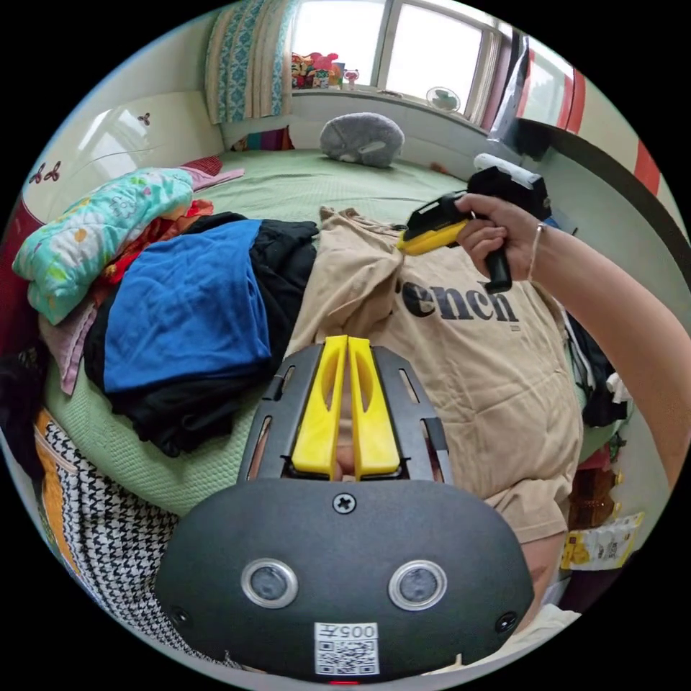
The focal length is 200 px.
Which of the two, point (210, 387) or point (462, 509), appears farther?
point (210, 387)

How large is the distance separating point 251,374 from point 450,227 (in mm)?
269

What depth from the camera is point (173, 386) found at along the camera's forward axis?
0.502ft

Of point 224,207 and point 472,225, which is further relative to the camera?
point 224,207

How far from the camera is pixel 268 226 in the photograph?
0.295 m

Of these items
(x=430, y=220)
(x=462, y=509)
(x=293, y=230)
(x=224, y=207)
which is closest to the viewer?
(x=462, y=509)

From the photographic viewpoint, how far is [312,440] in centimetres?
6.9

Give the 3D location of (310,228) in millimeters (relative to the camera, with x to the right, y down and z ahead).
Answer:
(-66, -208, 307)

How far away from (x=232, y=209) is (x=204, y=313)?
0.436 m

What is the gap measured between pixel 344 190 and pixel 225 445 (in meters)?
0.660

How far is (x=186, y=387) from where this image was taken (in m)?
0.157

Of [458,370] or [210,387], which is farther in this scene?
[458,370]

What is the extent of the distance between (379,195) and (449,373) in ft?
1.788

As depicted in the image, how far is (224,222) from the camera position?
0.309 metres

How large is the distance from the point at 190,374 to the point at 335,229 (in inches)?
12.64

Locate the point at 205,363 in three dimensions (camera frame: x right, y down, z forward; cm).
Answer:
(-14.2, 1.3, 17.1)

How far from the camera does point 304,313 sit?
0.220m

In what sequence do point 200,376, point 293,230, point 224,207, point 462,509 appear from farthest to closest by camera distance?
point 224,207 > point 293,230 > point 200,376 > point 462,509

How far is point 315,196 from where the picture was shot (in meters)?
0.447

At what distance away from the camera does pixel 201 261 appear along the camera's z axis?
21.1cm

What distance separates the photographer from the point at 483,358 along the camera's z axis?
25.3cm

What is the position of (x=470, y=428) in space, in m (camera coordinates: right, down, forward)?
(0.144, 0.093, 0.204)

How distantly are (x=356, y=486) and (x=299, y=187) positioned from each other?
712 mm
